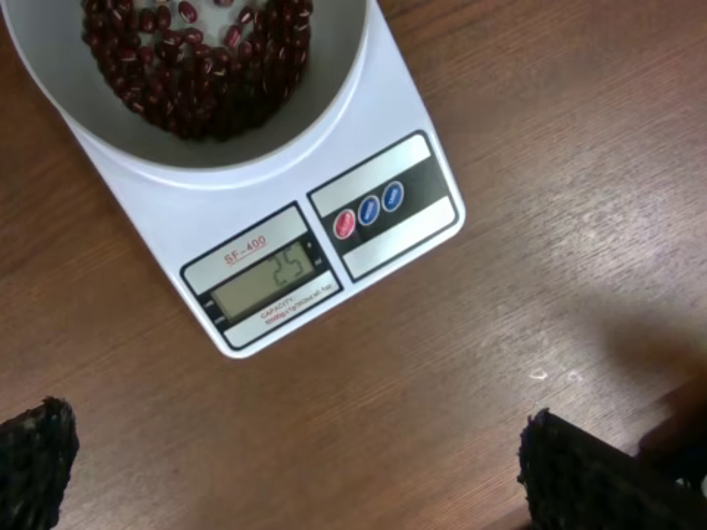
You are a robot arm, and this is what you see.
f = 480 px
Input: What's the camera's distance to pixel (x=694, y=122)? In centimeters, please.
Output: 30.8 cm
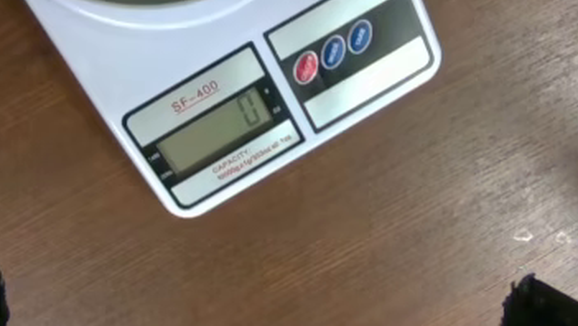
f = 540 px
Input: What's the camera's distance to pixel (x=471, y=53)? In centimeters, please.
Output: 27.9 cm
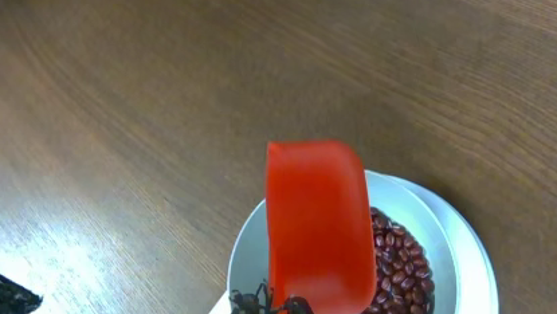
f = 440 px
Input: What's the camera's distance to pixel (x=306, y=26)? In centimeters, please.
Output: 39.5 cm
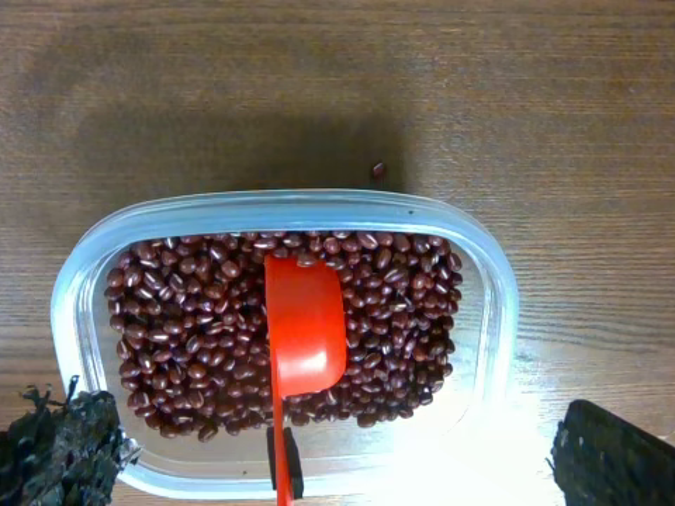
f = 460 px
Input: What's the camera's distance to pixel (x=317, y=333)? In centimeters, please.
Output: 16.9 cm
